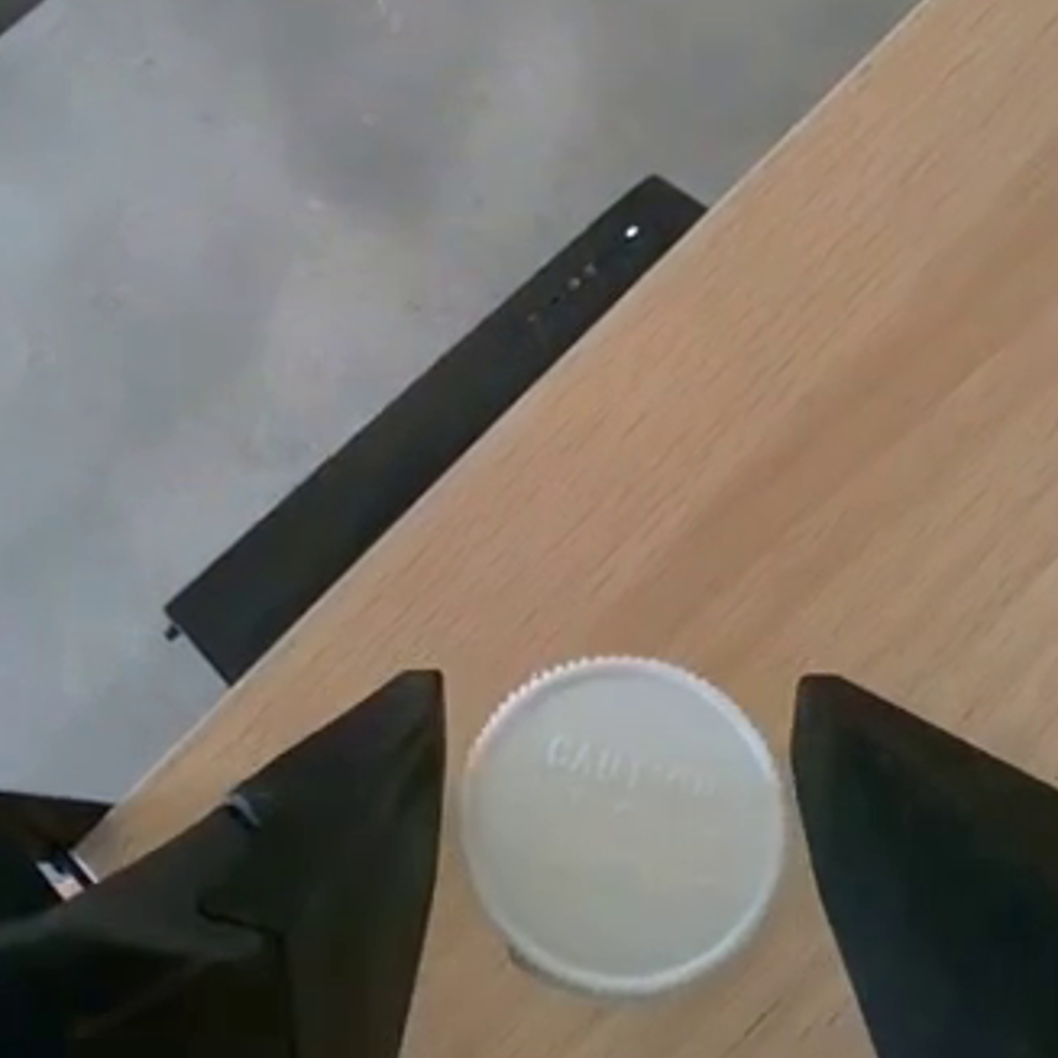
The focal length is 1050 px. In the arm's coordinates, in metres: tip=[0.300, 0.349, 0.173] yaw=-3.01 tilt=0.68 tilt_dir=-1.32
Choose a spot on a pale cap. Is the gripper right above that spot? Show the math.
Pale cap: pixel (626, 826)
Where the gripper would land: (640, 725)
Gap right in the image ≈ -0.002 m
Gap up in the image ≈ -0.012 m
Image right, in the arm's axes = (cos(yaw), sin(yaw)) = (cos(-3.01), sin(-3.01)) = (-0.991, -0.131)
Image up, in the arm's axes = (-sin(yaw), cos(yaw)) = (0.131, -0.991)
Move = gap right × image right + gap up × image up = -0.002 × (-0.991, -0.131) + (-0.012) × (0.131, -0.991) = (0.000, 0.012) m
Target = tip + move = (0.300, 0.349) + (0.000, 0.012) = (0.300, 0.361) m
Distance to move = √(0.000² + 0.012²) = 0.012 m
Lined up (within 0.02 m)? 0.012 < 0.02, so yes
